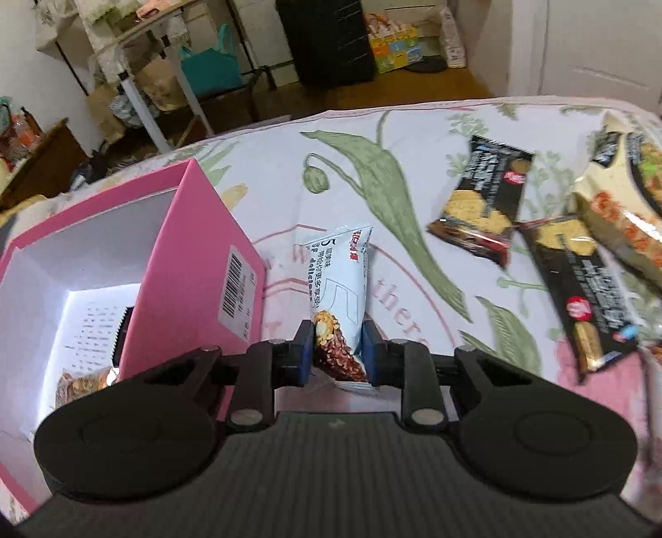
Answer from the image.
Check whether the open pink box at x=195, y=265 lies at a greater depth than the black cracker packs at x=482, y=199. no
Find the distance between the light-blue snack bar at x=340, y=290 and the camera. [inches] That's 6.0 in.
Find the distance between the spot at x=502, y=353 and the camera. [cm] It's 15.4 cm away.
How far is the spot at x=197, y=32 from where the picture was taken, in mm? Its depth is about 1206 mm.
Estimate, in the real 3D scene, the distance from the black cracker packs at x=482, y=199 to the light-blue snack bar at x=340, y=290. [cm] Straight line: 13.1 cm.
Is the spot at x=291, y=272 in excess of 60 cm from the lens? no
